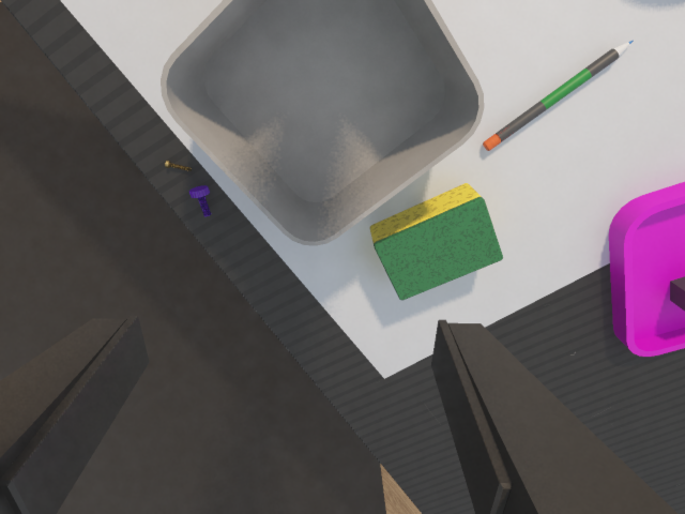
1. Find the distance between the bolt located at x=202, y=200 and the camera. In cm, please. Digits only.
31.6
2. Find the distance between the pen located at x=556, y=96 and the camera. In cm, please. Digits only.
28.9
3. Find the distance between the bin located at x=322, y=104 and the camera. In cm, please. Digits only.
29.1
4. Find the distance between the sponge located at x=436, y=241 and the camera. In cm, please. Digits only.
30.4
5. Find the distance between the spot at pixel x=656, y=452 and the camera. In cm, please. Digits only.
49.0
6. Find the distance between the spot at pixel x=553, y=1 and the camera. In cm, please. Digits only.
26.9
